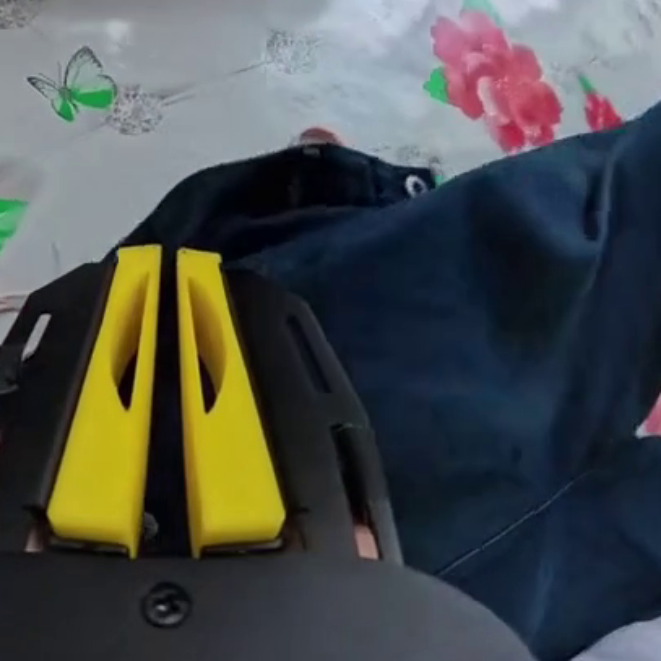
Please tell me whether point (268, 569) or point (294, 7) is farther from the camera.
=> point (294, 7)
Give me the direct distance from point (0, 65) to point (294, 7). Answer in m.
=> 0.262
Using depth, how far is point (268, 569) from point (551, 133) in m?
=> 0.548
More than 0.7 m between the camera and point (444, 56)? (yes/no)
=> No
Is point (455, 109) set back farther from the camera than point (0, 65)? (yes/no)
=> Yes
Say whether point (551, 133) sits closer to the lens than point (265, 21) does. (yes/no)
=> No
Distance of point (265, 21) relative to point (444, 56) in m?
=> 0.192
